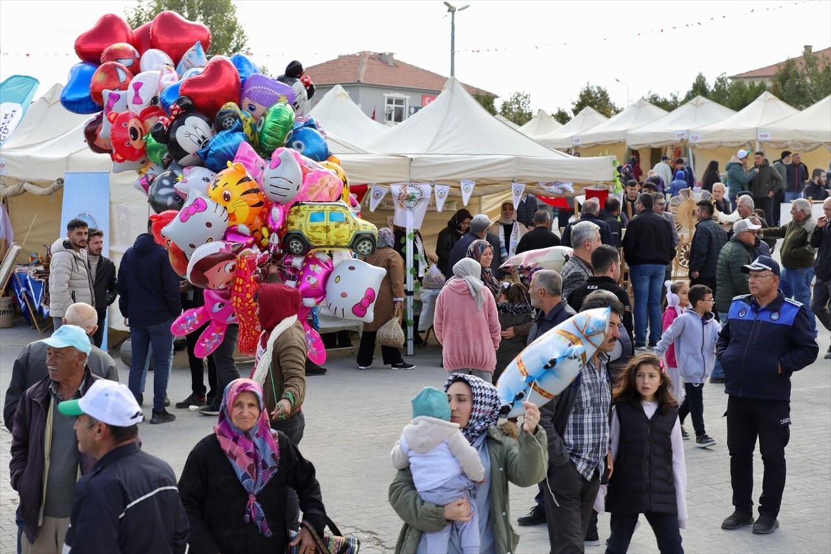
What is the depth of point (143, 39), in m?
8.242
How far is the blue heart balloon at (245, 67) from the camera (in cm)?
781.6
